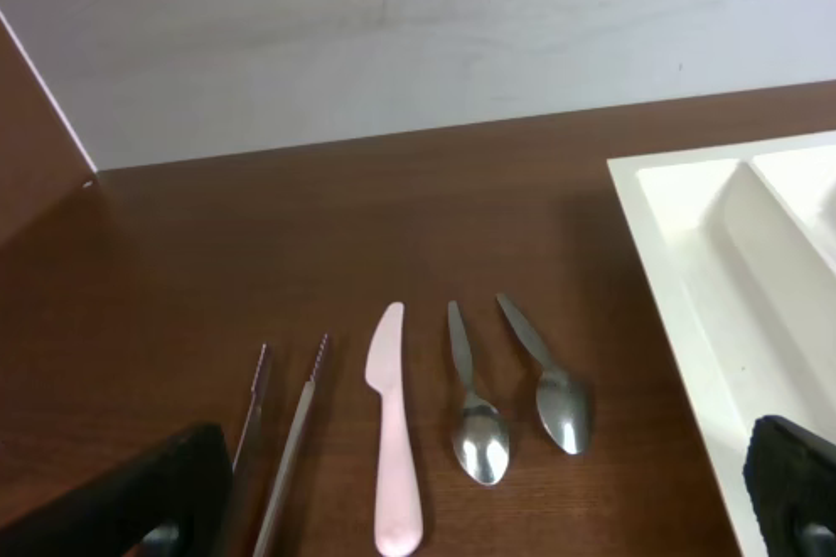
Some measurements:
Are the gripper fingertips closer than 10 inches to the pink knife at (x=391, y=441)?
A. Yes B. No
A
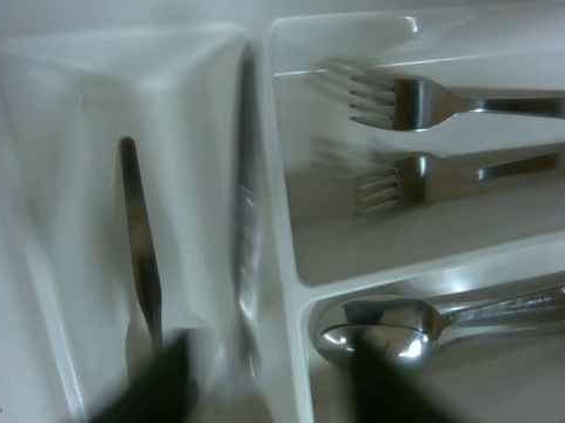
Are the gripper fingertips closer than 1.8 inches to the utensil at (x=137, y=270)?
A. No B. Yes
A
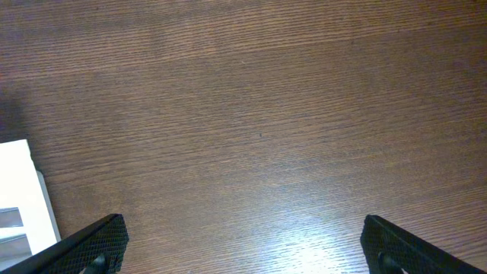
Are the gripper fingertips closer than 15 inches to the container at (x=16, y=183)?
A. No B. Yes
B
